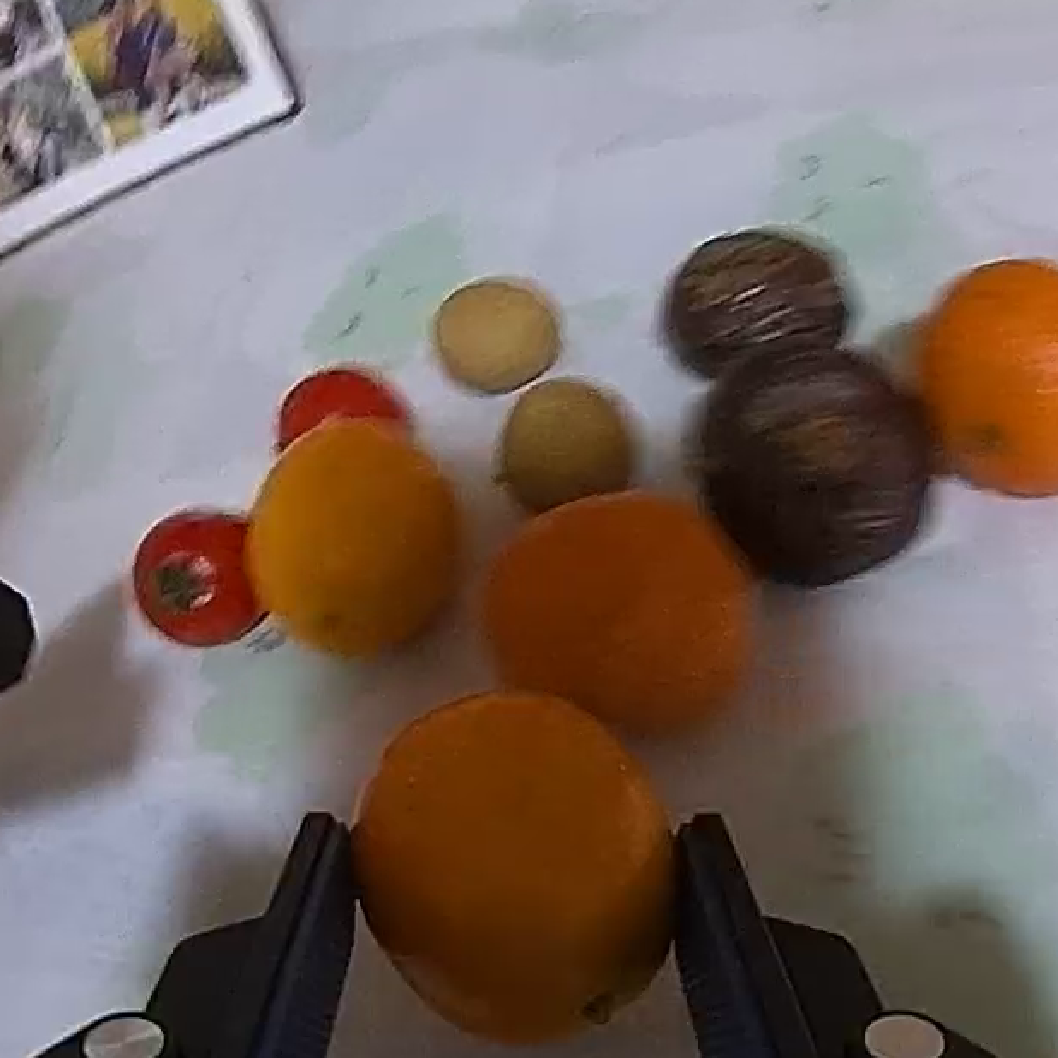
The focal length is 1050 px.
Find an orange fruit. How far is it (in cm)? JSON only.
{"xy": [511, 839], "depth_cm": 10.6}
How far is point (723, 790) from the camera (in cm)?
15.1
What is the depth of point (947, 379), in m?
0.16
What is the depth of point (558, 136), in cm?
30.9
